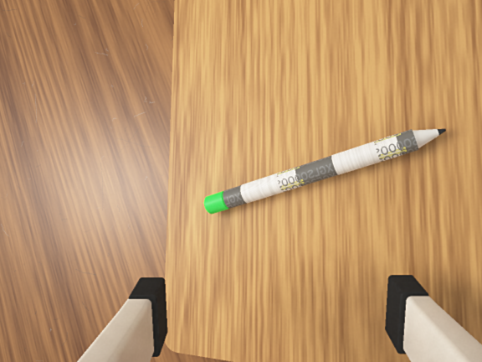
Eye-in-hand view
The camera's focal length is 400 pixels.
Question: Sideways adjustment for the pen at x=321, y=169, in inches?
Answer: 0.9 inches right

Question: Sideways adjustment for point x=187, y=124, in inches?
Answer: 1.9 inches left

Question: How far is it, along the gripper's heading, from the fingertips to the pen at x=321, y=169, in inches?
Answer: 1.4 inches

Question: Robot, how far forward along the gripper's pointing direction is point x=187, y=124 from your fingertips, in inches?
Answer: 3.3 inches

